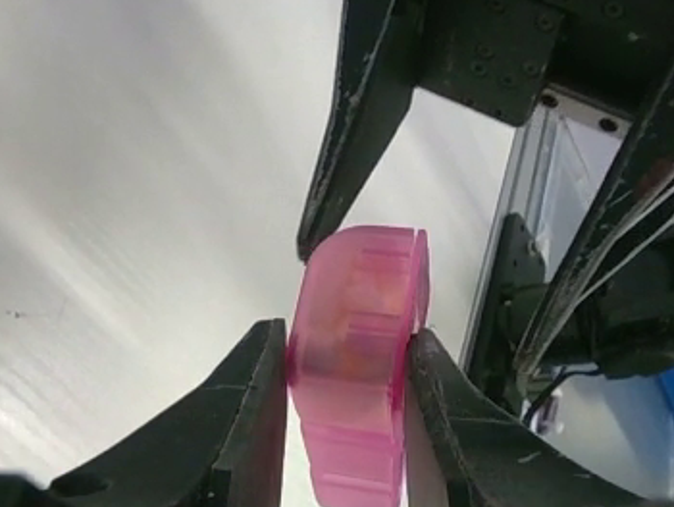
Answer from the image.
Tell me the distance between the camera and point (33, 147). In cm, please. Reply in plain English.
The distance between the lens and point (33, 147) is 26.4 centimeters.
Which is further into the scene, point (72, 426) or point (153, 8)? Reply in plain English.
Between point (72, 426) and point (153, 8), the object deeper in the scene is point (153, 8).
Could you figure out which of point (70, 122) and point (484, 27) is farther away? Reply in plain English.
Seen from the camera, of point (70, 122) and point (484, 27) the further one is point (70, 122).
Distance from camera to point (399, 37): does it exceed 14 centimeters? Answer yes or no.
Yes.
